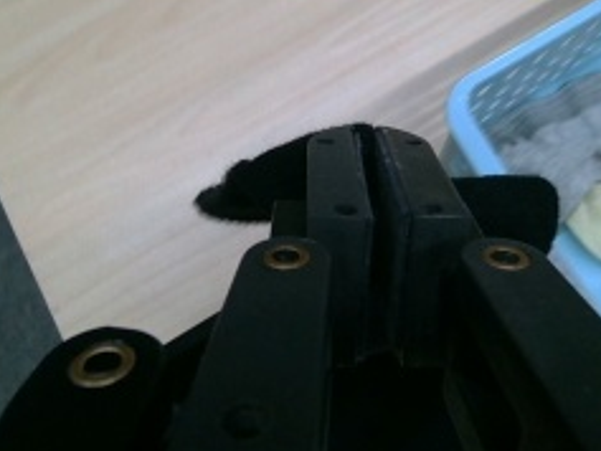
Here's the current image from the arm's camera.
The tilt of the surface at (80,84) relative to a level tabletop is 0°.
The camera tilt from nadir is 10°.
